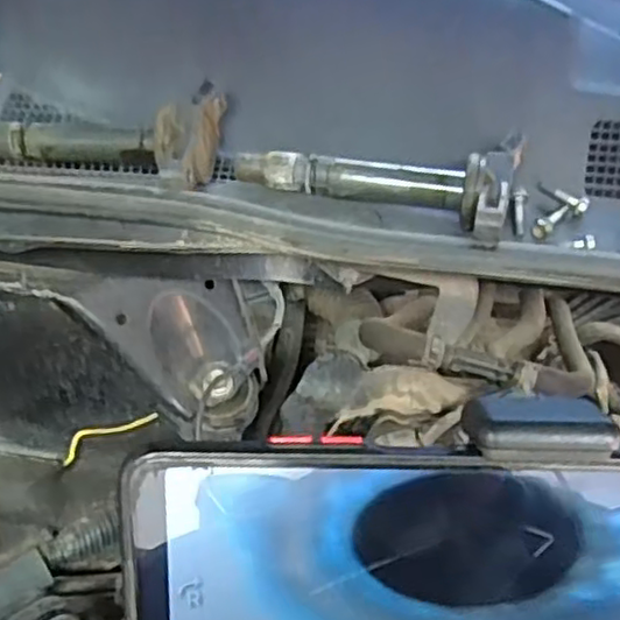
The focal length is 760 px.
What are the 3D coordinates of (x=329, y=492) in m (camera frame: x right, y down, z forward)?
(0.005, 0.044, 0.181)

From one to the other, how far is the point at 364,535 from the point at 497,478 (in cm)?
3.5

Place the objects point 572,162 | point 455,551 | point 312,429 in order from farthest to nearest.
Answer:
point 312,429
point 572,162
point 455,551

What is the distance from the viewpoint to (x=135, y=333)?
54.9cm

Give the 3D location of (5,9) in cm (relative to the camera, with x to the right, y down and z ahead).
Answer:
(-21.6, -21.1, 57.8)

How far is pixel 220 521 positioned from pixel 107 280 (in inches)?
15.23

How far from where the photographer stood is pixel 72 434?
0.613 m

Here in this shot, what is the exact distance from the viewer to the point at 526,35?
0.482 meters

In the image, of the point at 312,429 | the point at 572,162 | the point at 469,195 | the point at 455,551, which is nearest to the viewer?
the point at 455,551

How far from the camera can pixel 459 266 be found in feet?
1.377

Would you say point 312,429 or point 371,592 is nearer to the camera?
point 371,592

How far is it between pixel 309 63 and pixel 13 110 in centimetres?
21.1

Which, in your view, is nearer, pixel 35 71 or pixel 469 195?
pixel 469 195

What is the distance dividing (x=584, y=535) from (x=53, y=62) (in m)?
0.502

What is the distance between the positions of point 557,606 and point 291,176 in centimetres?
32.8

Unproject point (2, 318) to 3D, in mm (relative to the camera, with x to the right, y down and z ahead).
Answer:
(-216, 8, 550)

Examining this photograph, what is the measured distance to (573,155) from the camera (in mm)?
471

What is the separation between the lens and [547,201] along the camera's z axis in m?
0.466

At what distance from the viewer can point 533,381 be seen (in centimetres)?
48.0

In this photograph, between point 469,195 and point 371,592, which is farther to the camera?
point 469,195

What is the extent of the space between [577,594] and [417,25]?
39.9 cm

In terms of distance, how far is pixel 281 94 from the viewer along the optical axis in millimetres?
499

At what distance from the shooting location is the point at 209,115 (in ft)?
1.573
